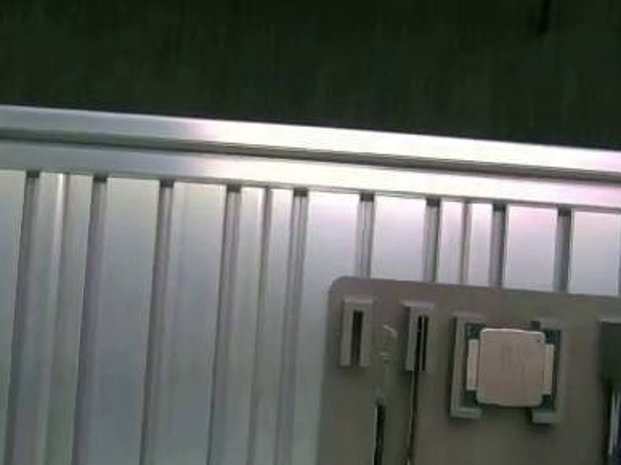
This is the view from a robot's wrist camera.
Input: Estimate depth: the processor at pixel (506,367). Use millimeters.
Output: About 345 millimeters.
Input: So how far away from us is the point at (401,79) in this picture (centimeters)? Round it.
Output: Maybe 126 centimeters.
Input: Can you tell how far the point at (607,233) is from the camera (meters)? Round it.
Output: It's 0.37 meters away.
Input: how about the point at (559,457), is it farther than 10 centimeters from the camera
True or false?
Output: true
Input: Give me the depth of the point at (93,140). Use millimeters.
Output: Looks like 393 millimeters.
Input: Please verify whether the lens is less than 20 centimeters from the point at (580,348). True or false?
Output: false
